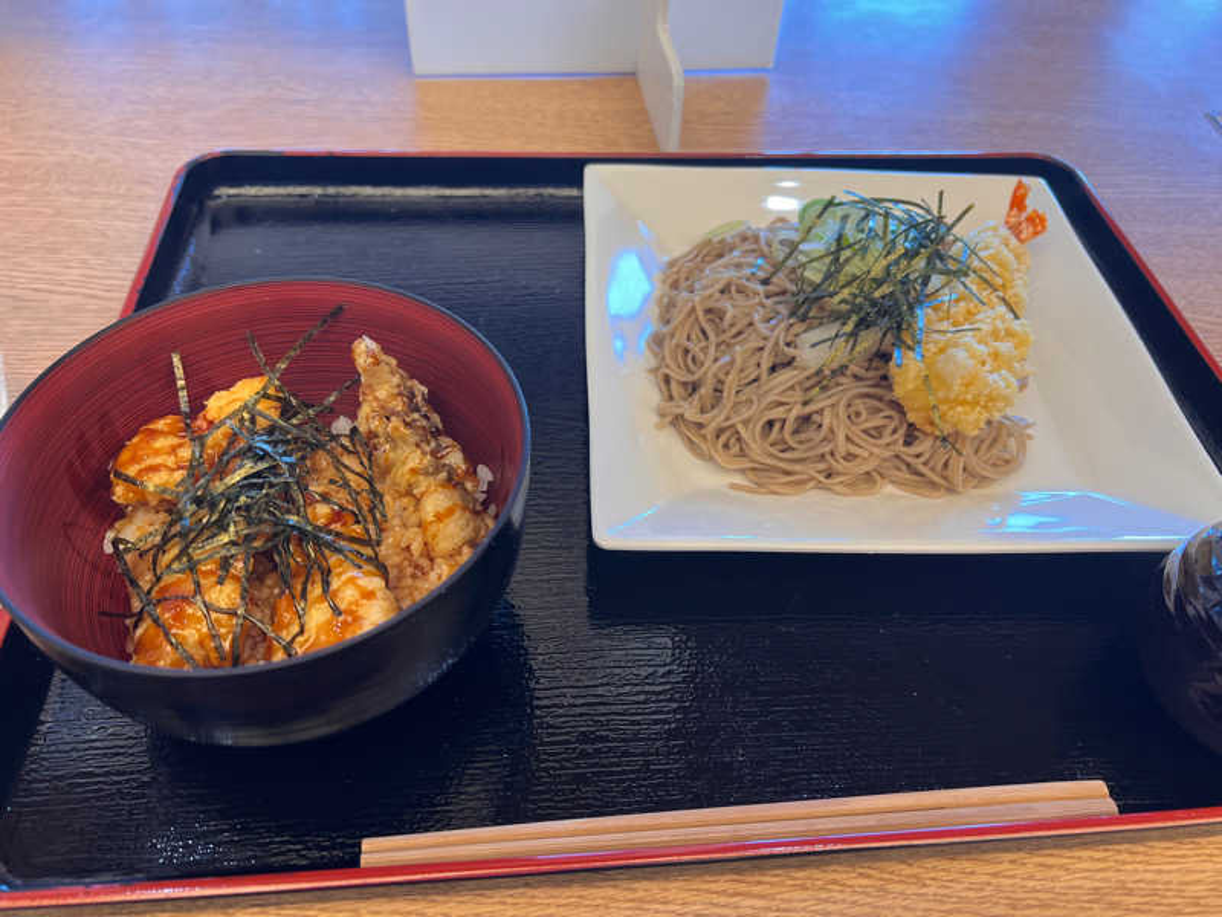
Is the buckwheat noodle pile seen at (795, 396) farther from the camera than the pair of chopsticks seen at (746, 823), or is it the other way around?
buckwheat noodle pile
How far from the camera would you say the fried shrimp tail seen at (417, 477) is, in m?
0.297
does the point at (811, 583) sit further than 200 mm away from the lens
yes
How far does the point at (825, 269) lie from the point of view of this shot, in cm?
41.5
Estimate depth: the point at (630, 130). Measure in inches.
20.5
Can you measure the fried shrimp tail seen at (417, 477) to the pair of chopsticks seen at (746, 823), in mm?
128
